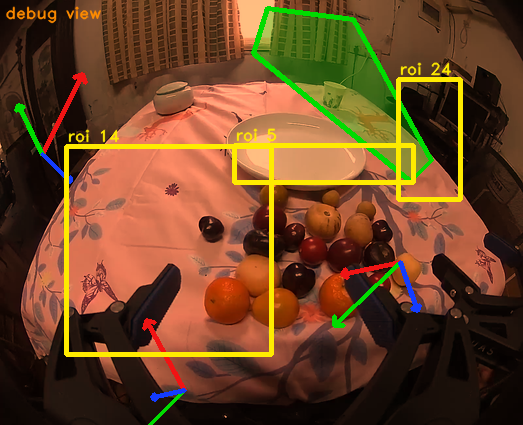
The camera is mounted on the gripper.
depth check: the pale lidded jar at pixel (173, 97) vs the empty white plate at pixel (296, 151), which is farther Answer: the pale lidded jar
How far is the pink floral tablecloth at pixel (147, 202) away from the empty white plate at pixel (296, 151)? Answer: approx. 281mm
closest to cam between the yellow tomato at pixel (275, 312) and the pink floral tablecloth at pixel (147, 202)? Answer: the yellow tomato
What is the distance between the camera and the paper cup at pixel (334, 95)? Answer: approx. 508mm
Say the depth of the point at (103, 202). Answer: approx. 280mm
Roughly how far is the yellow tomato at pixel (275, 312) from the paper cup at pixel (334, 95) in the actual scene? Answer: approx. 590mm
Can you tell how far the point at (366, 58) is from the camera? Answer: approx. 943mm
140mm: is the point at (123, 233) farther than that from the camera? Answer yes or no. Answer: yes
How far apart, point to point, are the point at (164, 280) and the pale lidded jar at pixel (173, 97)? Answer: approx. 607mm
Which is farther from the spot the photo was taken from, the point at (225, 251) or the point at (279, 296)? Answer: the point at (225, 251)
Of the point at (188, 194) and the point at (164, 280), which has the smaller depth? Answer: the point at (164, 280)
